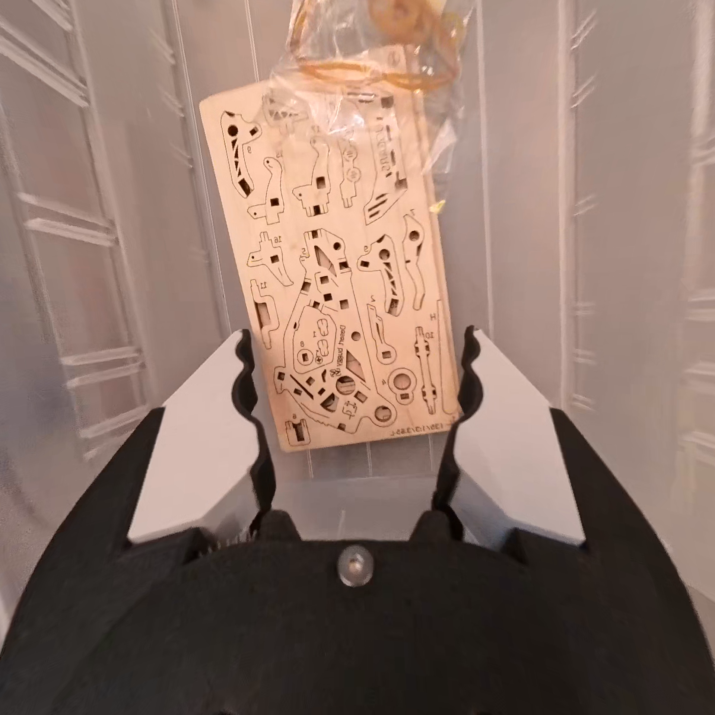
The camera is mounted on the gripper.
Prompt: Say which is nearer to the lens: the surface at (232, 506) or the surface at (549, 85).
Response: The surface at (232, 506) is the nearer one.

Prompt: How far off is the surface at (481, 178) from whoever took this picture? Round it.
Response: Estimated at 0.14 m.

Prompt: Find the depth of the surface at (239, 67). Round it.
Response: It's 0.14 m away.

